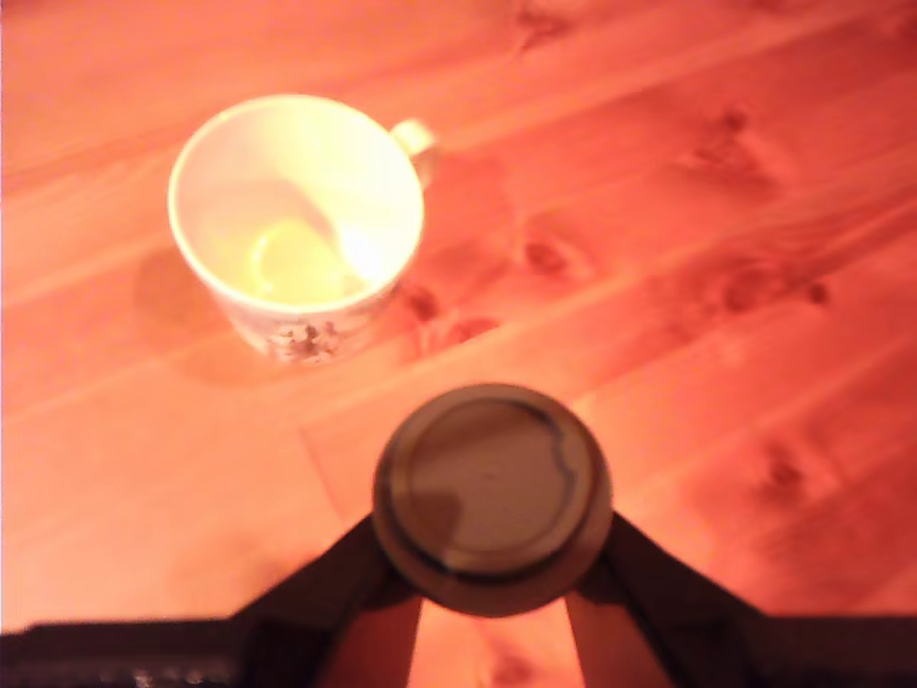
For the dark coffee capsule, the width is thirty-five millimetres.
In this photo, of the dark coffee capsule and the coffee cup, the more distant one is the coffee cup.
